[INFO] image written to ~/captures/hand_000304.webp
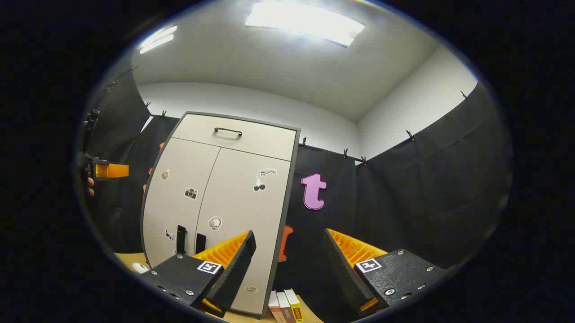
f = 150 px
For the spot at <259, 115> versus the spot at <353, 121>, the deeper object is the spot at <353, 121>.
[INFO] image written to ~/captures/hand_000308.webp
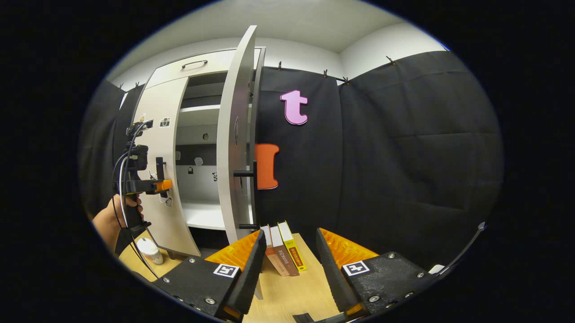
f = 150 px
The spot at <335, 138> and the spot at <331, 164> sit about 0.17 meters from each other.
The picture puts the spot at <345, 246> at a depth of 0.10 meters.
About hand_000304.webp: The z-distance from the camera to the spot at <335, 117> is 2.28 meters.
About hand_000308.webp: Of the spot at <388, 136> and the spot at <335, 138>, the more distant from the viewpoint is the spot at <335, 138>.
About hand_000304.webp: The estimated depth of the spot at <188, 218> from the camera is 0.34 meters.
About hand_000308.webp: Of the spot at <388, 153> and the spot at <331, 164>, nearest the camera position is the spot at <388, 153>.
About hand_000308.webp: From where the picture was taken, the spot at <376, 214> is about 0.57 meters away.
